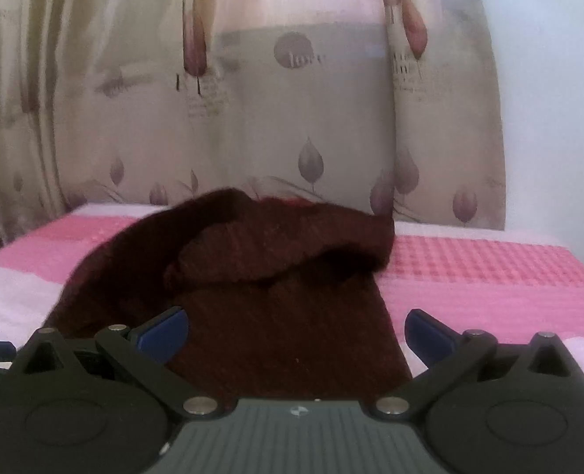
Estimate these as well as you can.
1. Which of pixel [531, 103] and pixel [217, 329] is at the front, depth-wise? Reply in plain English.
Pixel [217, 329] is nearer.
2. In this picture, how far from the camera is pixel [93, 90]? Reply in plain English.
68.0 centimeters or so.
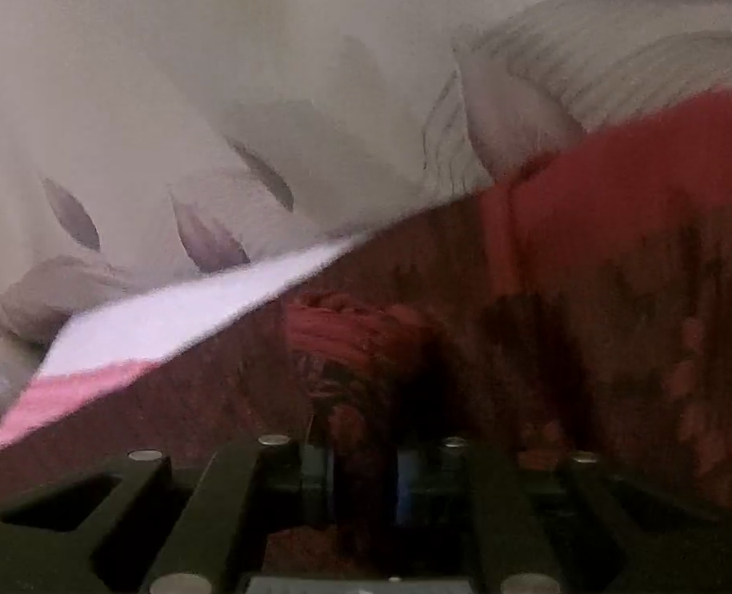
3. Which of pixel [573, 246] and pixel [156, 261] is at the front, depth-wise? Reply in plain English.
Pixel [573, 246] is nearer.
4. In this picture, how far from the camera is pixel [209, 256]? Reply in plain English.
42.9 centimeters or so.
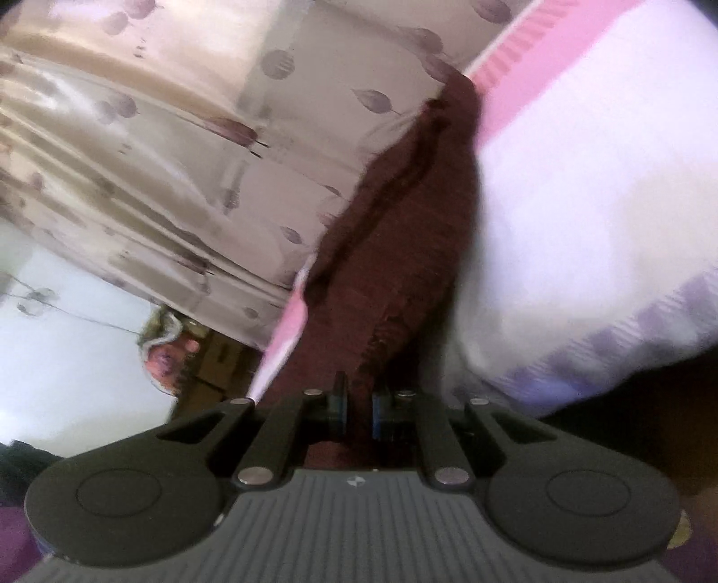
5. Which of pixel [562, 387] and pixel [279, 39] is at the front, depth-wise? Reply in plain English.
Pixel [562, 387] is nearer.
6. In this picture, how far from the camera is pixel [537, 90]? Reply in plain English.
24.3 centimeters or so.
